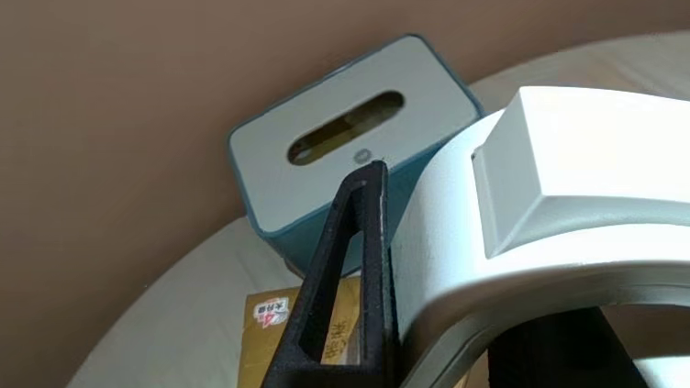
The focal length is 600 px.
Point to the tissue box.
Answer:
(345,143)

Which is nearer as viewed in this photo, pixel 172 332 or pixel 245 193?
pixel 245 193

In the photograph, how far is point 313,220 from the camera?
0.394 metres

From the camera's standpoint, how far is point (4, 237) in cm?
45.0

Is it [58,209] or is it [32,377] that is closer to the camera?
[58,209]

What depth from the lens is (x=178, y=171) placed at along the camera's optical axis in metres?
0.472

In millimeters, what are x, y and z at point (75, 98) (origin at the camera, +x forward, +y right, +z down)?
(398, -173, -61)

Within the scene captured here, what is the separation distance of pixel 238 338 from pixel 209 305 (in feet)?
0.151

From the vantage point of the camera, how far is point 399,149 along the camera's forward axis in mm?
397

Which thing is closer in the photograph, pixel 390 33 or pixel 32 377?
pixel 390 33

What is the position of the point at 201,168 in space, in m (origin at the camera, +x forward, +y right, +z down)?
(0.478, -0.112, -0.020)

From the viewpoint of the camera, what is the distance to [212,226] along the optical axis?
52.5 centimetres

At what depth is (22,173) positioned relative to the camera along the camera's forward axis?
1.381 feet

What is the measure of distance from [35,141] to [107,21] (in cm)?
9.9

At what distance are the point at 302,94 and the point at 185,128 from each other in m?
0.089

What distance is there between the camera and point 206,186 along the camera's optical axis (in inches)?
19.46

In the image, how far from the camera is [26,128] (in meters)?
0.400

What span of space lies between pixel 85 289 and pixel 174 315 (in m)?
0.077
